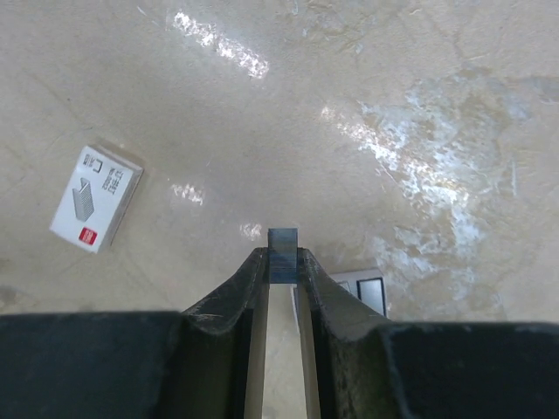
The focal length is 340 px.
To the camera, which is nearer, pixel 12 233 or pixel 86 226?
pixel 86 226

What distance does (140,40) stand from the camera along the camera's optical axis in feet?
0.61

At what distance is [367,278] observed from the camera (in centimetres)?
19.7

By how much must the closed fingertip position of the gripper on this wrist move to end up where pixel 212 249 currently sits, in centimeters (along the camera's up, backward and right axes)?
(-0.3, -5.8, -4.3)

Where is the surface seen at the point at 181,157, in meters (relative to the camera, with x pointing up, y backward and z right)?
(0.033, -0.198, -0.061)

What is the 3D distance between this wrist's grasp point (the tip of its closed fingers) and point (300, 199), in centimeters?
5.8

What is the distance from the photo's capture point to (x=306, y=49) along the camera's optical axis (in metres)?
0.18

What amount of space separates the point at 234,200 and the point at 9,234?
144 mm

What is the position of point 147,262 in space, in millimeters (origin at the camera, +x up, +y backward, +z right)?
(-29, -211, -86)

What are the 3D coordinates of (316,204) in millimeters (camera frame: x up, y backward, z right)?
(6, -200, 17)

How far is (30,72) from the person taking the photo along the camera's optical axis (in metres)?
0.19

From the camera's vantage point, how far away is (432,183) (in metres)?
0.20

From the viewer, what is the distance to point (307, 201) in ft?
0.66

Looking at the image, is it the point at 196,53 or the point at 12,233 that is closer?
the point at 196,53

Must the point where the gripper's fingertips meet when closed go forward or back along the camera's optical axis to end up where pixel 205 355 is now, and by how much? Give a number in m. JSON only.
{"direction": "back", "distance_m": 0.104}

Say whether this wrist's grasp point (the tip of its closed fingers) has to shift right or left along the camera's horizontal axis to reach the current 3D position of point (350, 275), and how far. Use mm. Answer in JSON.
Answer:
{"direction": "right", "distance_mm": 39}

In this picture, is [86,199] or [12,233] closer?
[86,199]

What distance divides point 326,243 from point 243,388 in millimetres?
146

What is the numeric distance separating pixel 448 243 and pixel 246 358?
173 millimetres

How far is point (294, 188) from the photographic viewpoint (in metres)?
0.20

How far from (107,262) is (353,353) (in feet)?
0.68

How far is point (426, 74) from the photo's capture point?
0.18 metres

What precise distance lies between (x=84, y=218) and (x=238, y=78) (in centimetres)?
11.5

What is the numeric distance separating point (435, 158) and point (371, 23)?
0.08 m

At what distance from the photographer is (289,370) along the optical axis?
8.71 inches
